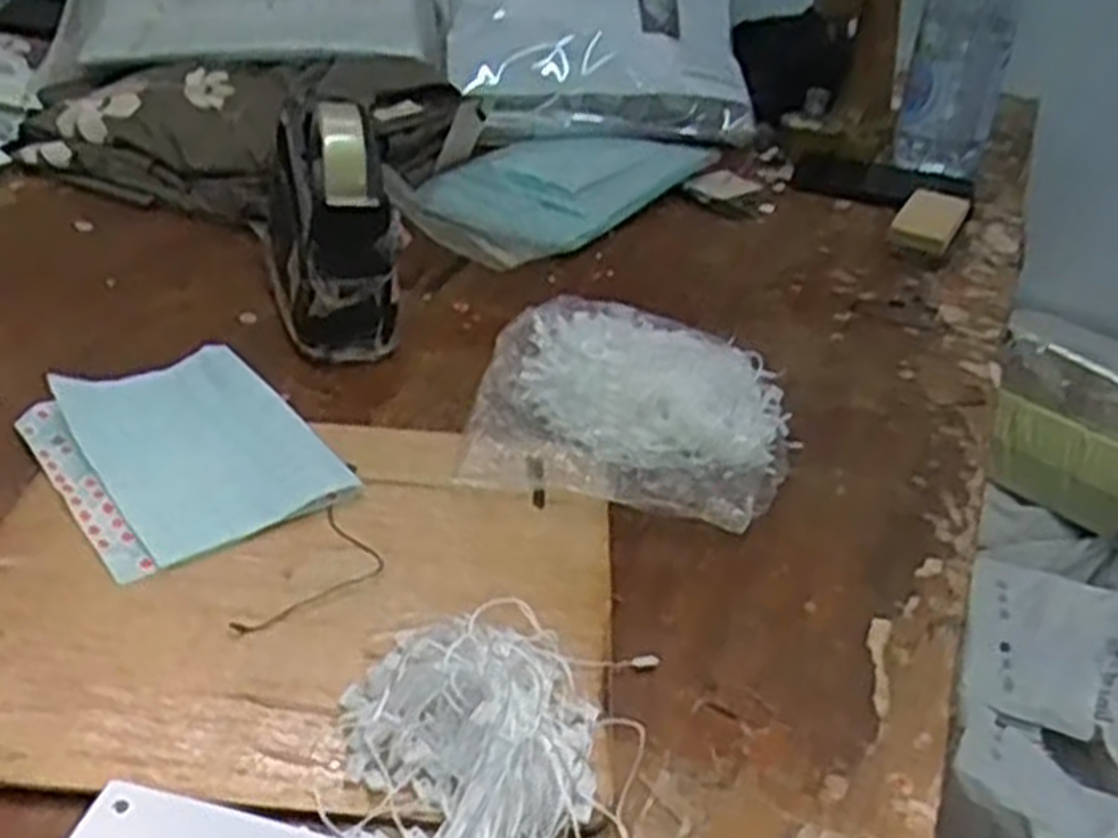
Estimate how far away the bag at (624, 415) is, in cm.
62.3
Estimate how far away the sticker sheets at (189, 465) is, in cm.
56.9
